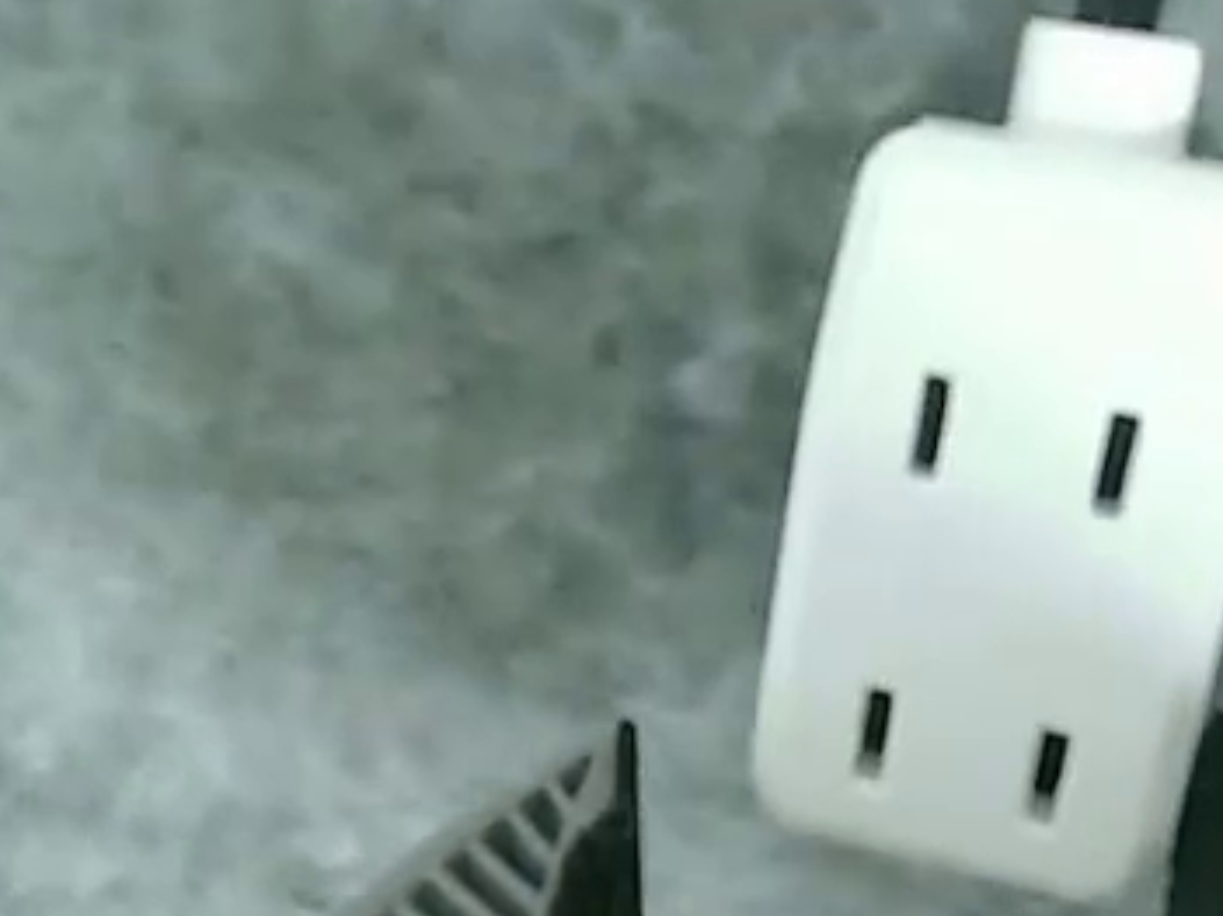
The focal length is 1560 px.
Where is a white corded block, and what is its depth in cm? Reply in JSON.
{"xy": [1040, 398], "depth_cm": 10.1}
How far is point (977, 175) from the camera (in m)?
0.10
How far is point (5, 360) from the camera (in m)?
0.13
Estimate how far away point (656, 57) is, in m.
0.12
